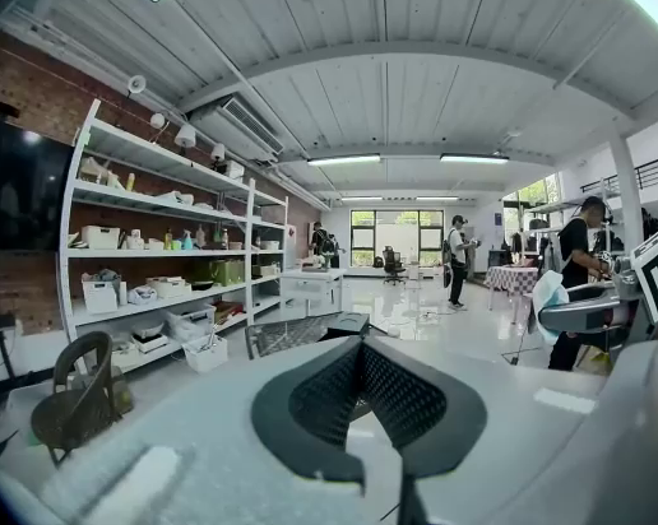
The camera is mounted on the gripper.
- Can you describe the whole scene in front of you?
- You are looking across a large room with a white ceiling, strip lights and a shiny pale floor, with windows at the far end. Tall white shelves filled with bins, bottles and other items stand against a brick wall on the left, near a dark chair. A few people in the room are standing, including one at the right beside some equipment, and there are tables further back.
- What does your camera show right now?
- A bright, open workshop-like room with white shelves of assorted items along the left, a few people standing around, and a dark gripper in the foreground.
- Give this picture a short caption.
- Wide view of a busy indoor workspace
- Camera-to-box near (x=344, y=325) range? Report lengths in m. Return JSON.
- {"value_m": 0.90}
